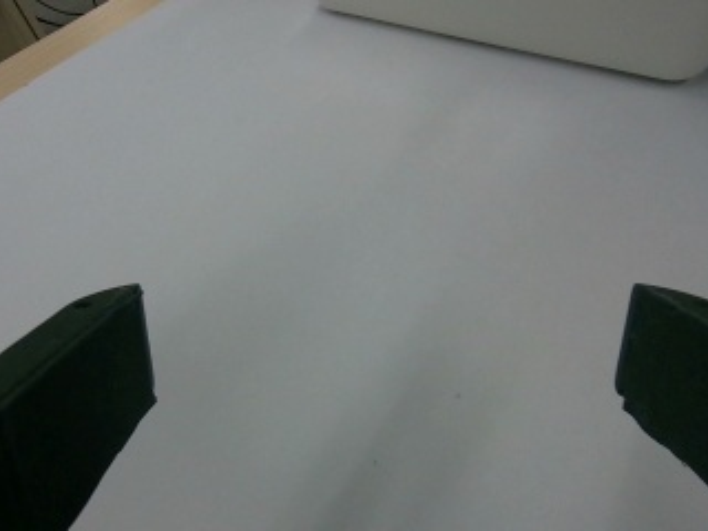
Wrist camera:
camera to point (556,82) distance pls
29.9 centimetres
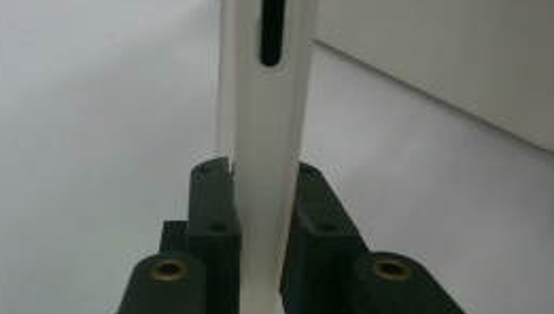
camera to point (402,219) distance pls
24.2 centimetres
